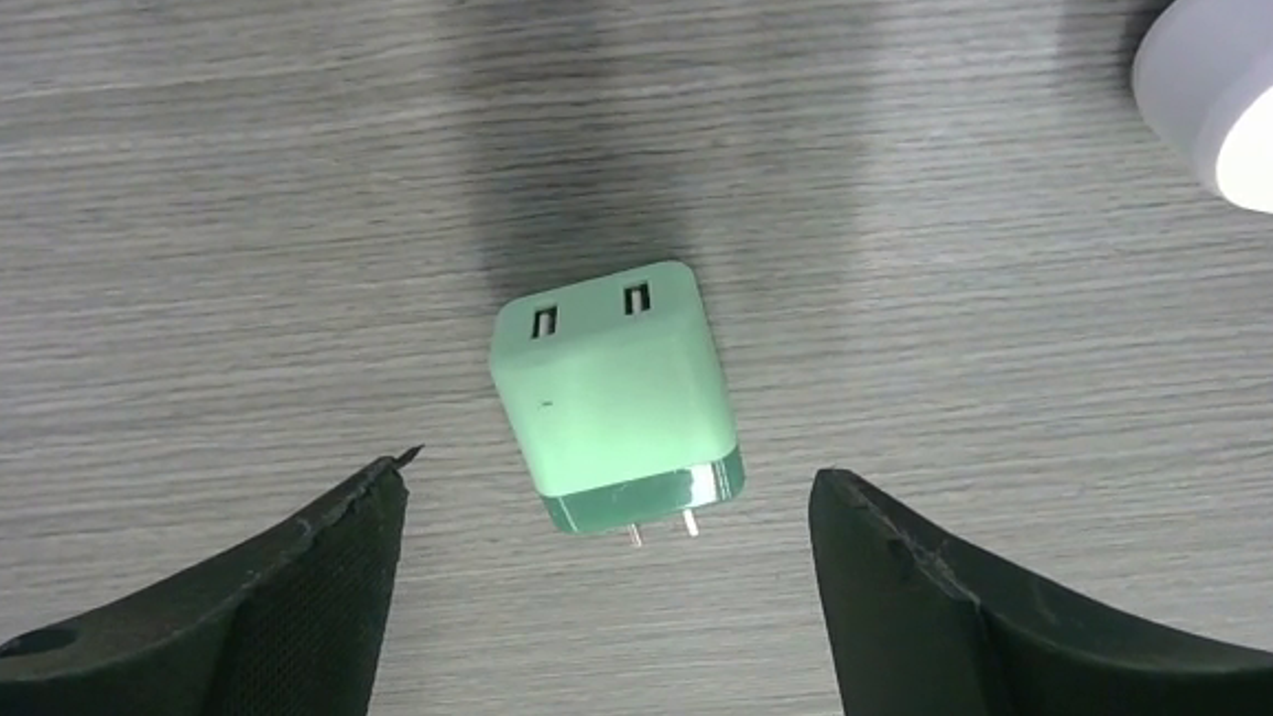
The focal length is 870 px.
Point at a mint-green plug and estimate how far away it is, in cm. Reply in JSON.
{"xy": [615, 397], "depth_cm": 15.8}
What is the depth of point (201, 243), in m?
0.165
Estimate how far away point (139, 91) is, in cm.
14.7
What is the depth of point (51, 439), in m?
0.191
